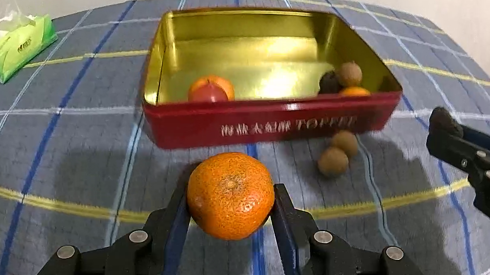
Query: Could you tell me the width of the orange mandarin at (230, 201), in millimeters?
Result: I'd say 39 millimeters.
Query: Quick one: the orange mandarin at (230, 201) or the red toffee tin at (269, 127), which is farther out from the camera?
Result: It would be the red toffee tin.
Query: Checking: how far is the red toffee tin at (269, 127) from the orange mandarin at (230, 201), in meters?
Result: Straight line: 0.111 meters.
